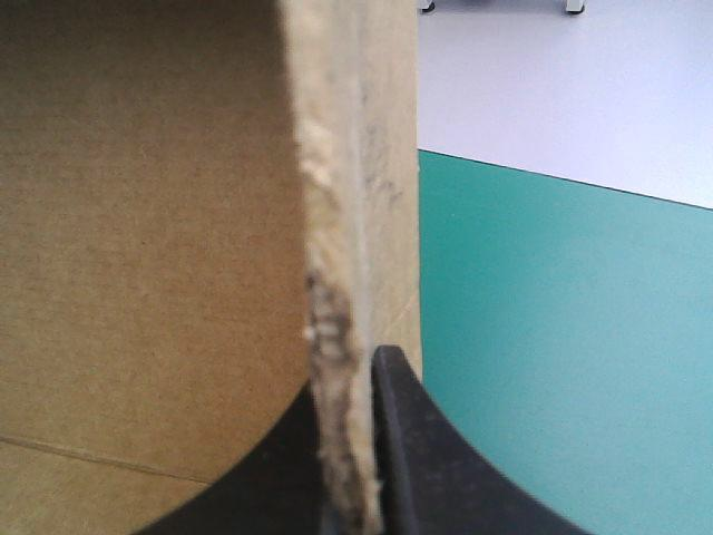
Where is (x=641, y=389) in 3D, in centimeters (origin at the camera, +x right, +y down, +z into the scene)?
(21.9, 11.3, 42.6)

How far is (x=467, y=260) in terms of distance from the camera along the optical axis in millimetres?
539

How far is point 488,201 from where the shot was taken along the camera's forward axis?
1.885 ft

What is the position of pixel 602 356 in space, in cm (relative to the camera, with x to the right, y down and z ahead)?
(20.0, 9.3, 44.9)

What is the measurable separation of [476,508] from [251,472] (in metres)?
0.03

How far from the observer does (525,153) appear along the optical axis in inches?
52.71

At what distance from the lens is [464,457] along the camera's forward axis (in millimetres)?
78

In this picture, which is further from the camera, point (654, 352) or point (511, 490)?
point (654, 352)

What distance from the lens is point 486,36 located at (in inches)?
65.17

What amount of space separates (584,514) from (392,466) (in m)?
0.38

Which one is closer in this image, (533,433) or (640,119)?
(533,433)

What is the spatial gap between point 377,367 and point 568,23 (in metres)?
1.73

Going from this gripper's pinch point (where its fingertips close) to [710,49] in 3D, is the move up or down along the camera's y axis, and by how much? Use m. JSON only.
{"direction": "up", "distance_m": 0.500}

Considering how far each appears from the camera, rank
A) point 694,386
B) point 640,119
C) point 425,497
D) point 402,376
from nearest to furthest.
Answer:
point 425,497 < point 402,376 < point 694,386 < point 640,119

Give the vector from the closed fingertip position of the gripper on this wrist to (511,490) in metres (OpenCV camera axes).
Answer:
(0.018, -0.001, -0.053)

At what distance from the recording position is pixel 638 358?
0.44m

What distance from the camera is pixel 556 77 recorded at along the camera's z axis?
146.7 cm

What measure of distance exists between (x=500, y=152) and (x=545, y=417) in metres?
1.02

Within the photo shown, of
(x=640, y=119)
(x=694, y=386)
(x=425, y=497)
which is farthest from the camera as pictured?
(x=640, y=119)

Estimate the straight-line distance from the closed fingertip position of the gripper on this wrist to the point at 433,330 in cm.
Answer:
39.0

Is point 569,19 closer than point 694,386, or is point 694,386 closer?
point 694,386

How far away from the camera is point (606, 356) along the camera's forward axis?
44.9 centimetres

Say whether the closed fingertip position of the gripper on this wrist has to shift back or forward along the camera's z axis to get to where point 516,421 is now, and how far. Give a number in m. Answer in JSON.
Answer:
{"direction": "forward", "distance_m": 0.315}

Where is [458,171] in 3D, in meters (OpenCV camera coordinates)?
(0.115, -0.078, 0.611)

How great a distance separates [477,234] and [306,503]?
0.51 metres

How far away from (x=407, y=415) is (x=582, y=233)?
48.1 centimetres

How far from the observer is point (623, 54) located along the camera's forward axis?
144.9 cm
